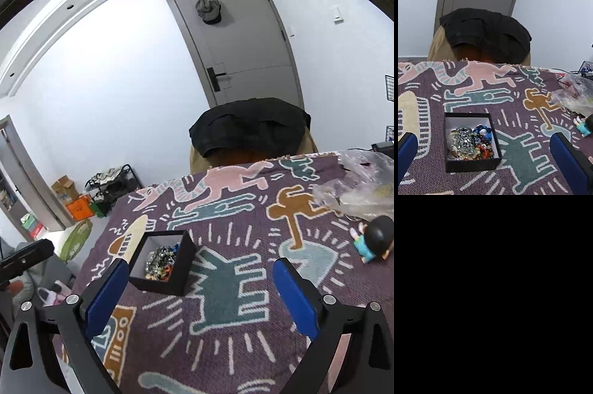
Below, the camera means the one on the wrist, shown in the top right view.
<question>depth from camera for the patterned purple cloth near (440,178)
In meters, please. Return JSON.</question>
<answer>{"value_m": 0.262}</answer>
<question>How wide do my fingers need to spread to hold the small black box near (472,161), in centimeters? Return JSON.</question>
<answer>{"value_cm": 11.0}</answer>
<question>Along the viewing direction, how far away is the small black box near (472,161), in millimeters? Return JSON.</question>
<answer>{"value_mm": 256}</answer>
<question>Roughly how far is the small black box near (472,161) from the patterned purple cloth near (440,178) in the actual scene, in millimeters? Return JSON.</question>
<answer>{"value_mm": 79}</answer>
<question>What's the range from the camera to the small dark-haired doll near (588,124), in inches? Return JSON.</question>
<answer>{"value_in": 16.0}</answer>
